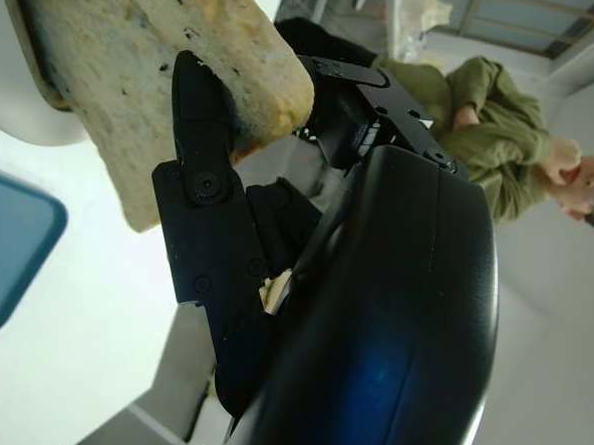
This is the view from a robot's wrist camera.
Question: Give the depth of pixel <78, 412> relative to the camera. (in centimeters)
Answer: 50.0 centimeters

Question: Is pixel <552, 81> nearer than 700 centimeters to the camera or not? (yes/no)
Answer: yes

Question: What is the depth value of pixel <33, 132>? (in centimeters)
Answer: 13.9 centimeters

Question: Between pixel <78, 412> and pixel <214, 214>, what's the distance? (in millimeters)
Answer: 642 millimeters

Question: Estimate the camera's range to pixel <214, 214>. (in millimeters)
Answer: 76 millimeters

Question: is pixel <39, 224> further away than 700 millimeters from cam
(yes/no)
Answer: no

